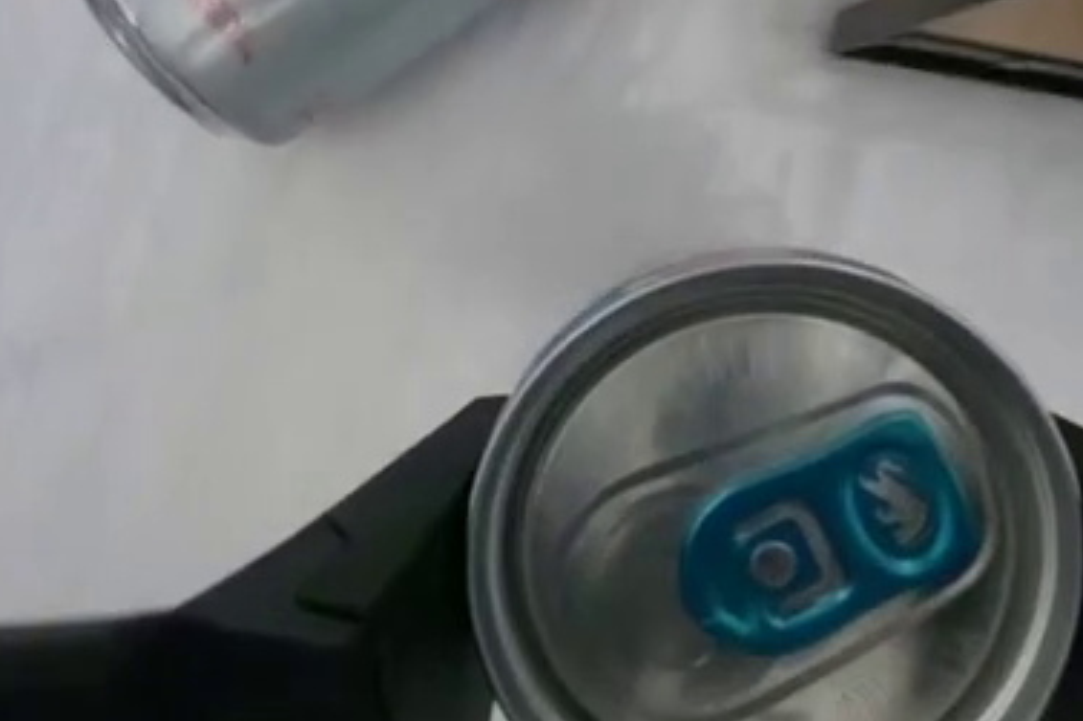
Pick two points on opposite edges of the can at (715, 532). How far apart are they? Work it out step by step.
True size ≈ 5.1 cm
Endpoints: (469, 532), (1078, 532)
Apparent size = 1078 − 469 = 609 px
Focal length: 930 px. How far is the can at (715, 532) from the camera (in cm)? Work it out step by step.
Distance = focal length × true size ÷ apparent size = 930 × 5.1 ÷ 609 = 7.8 cm
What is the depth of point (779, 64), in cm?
24.8
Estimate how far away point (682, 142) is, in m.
0.25
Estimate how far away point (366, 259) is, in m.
0.25
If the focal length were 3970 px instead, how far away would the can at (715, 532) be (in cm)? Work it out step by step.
Distance = focal length × true size ÷ apparent size = 3970 × 5.1 ÷ 609 = 33.2 cm
